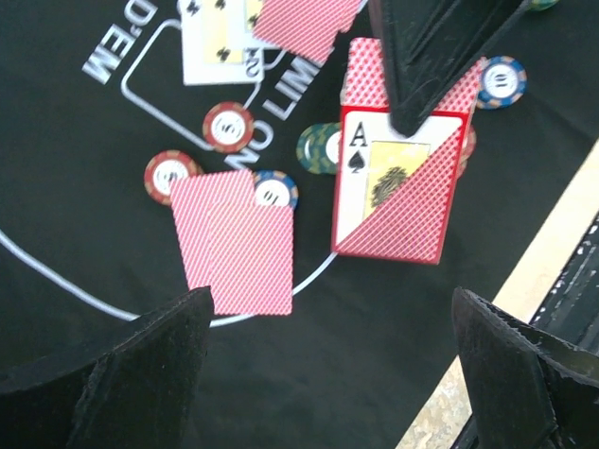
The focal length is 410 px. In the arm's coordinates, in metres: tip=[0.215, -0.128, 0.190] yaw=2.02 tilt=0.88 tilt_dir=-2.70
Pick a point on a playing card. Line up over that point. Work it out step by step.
Playing card: pixel (248, 276)
Spot straight below the gripper: (339, 268)
Gap right in the image ~ -0.072 m
Gap up in the image ~ -0.006 m
Image right, in the arm's axes = (cos(yaw), sin(yaw)) = (cos(2.02), sin(2.02)) = (-0.434, 0.901)
Image up, in the arm's axes = (-sin(yaw), cos(yaw)) = (-0.901, -0.434)
Move = gap right * image right + gap up * image up = -0.072 * (-0.434, 0.901) + (-0.006) * (-0.901, -0.434) = (0.037, -0.062) m
New position = tip + move = (0.215, -0.128) + (0.037, -0.062) = (0.252, -0.190) m
Distance to move = sqrt(0.037**2 + (-0.062)**2) = 0.072 m
Already lined up (within 0.02 m)? 0.072 >= 0.02, so no
